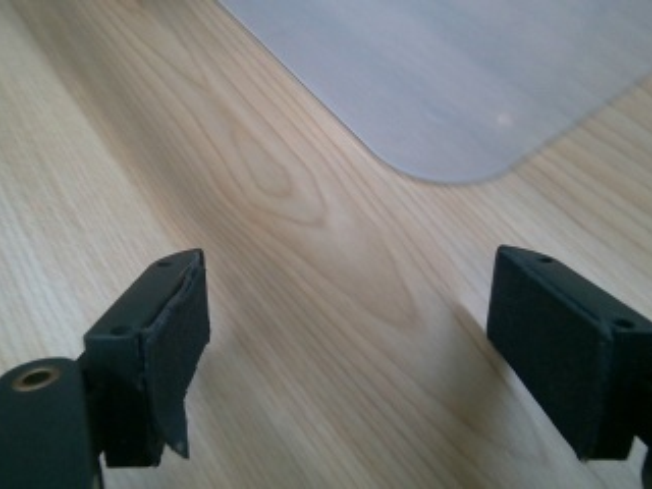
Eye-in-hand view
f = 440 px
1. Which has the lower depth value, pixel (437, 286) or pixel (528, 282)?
Pixel (528, 282)
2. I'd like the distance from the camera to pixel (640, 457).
0.084 metres
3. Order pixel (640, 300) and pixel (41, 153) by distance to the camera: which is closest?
Pixel (640, 300)
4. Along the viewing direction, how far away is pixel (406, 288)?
0.115 metres
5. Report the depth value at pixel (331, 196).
0.129 metres
